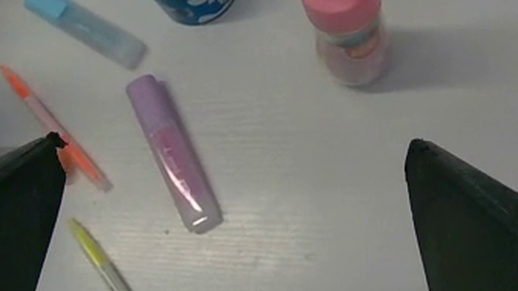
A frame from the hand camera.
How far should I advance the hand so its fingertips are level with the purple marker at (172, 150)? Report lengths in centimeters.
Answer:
14.5 centimeters
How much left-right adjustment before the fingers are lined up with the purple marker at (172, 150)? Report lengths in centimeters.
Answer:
5.2 centimeters to the left
